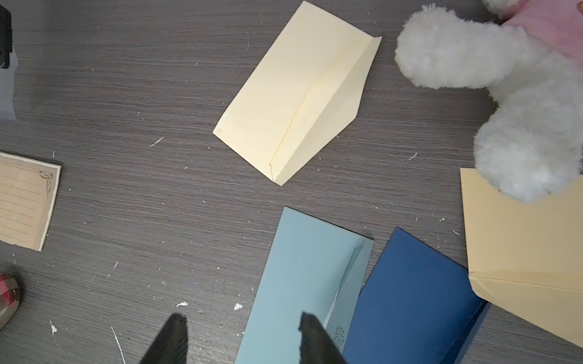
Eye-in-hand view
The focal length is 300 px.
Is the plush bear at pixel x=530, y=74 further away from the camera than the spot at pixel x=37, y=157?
nope
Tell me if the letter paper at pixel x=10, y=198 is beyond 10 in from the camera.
yep
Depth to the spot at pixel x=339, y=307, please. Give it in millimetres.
about 361 mm
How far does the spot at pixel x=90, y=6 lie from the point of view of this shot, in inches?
about 18.1 in
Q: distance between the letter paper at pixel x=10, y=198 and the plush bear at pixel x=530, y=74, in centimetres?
about 69.5 cm
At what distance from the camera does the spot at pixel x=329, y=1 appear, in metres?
about 0.415 m
